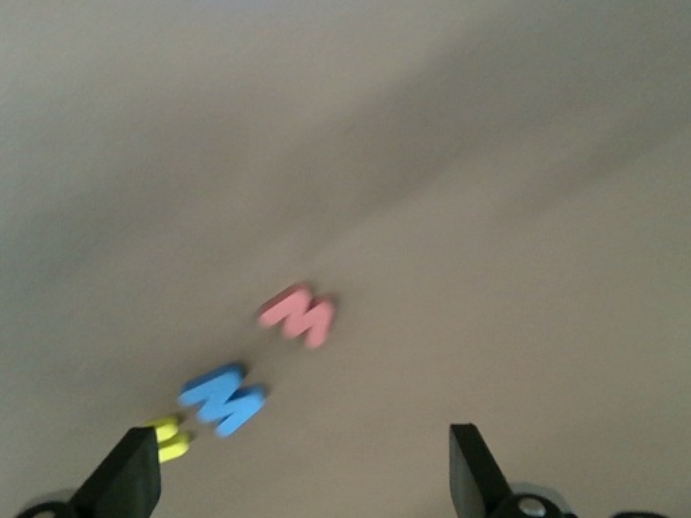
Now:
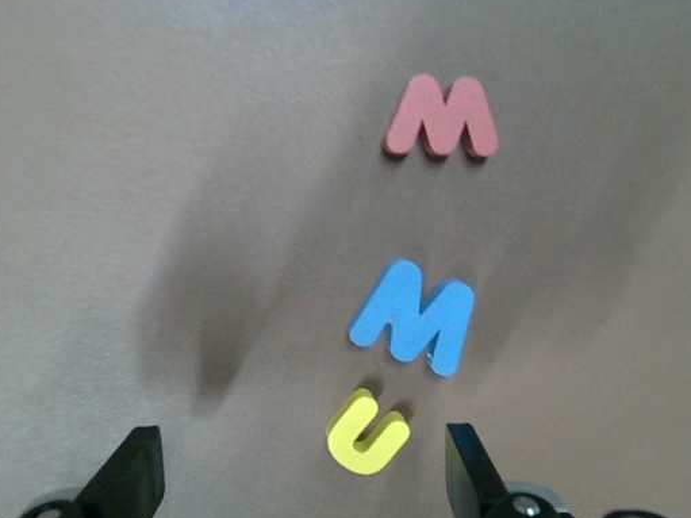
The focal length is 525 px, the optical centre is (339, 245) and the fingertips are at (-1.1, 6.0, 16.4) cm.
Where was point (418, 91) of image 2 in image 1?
[291, 301]
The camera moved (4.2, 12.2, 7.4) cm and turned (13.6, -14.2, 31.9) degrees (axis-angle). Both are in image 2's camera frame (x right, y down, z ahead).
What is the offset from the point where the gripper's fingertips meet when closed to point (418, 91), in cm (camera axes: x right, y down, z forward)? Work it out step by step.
Same point in image 1: (291, 301)
Lens distortion: small
Without the rotation = (291, 301) rotated by (-13.6, 14.2, -31.9) degrees = (493, 410)
Shift in y = 410 - 91 = 319 px
Pixels from centre = 410 - 245 = 165 px
Depth = (focal length * move down - pixels from centre * move ahead) / shift = (525 * 12.2 - 165 * 7.4) / 319 = (6405 - 1221) / 319 = 5184 / 319 = 16.3 cm
Right of the camera = (x - centre x) * depth / focal length = (418 - 339) * 16.3 / 525 = 2.5 cm
Down from the camera = (y - centre y) * depth / focal length = (91 - 245) * 16.3 / 525 = -4.8 cm
Offset = (right, down, depth) - fingertips = (2.5, -4.8, 16.3) - (-1.1, 6.0, 16.4) = (3.6, -10.8, -0.1) cm
Between the fingers? no
